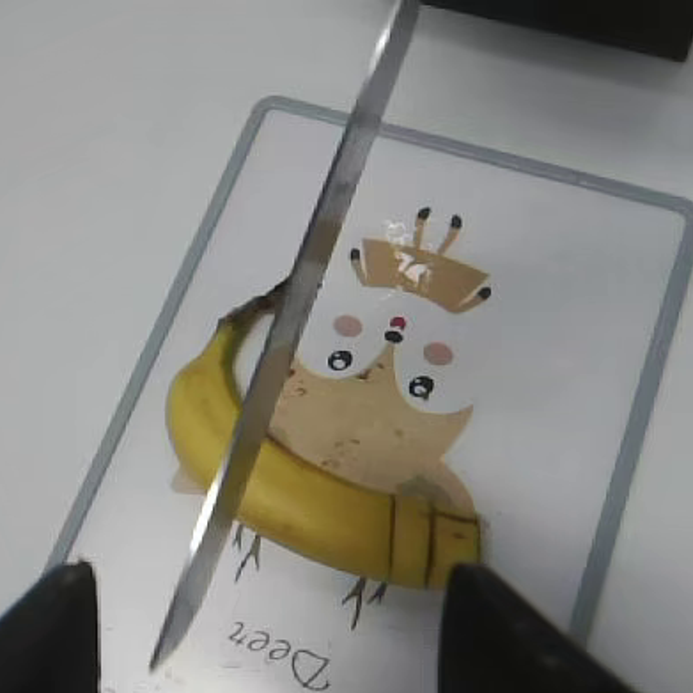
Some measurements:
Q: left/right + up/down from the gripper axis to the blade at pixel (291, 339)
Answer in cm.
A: right 1.5, down 4.5
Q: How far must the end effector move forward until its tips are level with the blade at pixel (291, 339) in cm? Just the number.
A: 29.2
